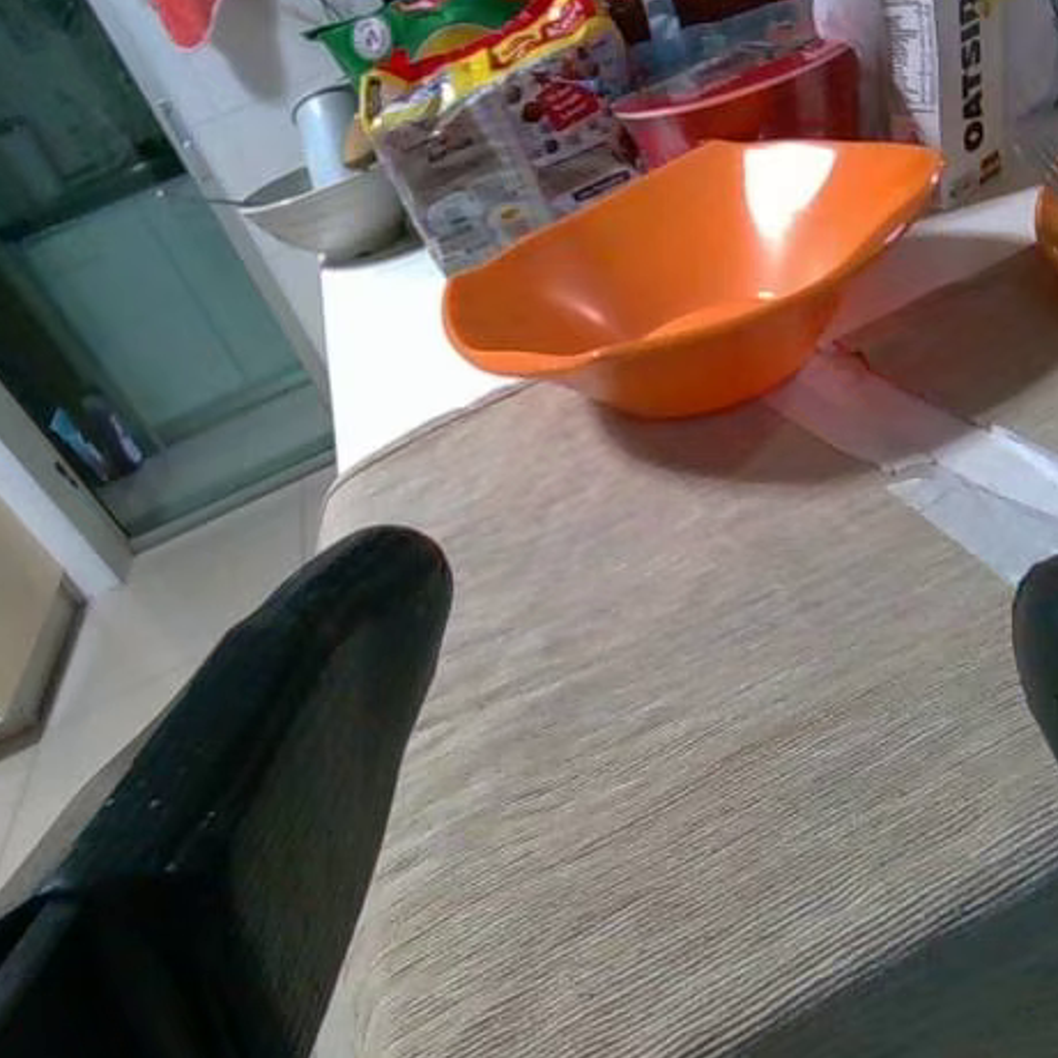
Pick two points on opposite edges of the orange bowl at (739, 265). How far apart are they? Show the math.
Actual size ≈ 16.7 cm
Endpoints: (530, 376), (939, 160)
Apparent size = √((939 - 530)² + (376 - 160)²) = 463 px
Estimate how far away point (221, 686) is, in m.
0.069
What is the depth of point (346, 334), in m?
0.594
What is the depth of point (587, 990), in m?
0.187
